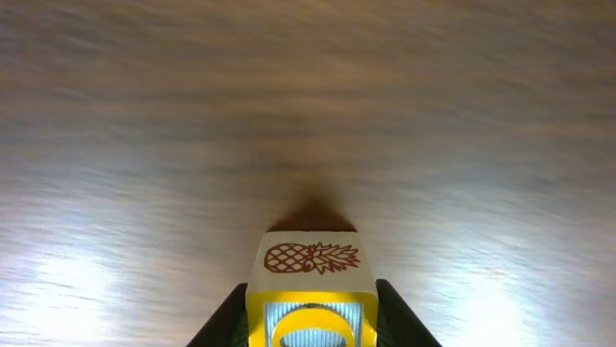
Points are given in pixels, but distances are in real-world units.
Straight-line distance, point 511,142 to point 446,89: 2.5 centimetres.
The z-distance from the camera to point 446,89 is 9.5 centimetres.
Point 575,152 appears at a camera distance of 10.0 centimetres.
The camera depth at point 296,129 is 9.8 centimetres.
The camera depth at point 68,139 is 9.7 centimetres.
Point 157,52 lies at roughly 9.1 centimetres from the camera.
The photo places point 36,301 at a depth of 11.3 centimetres.
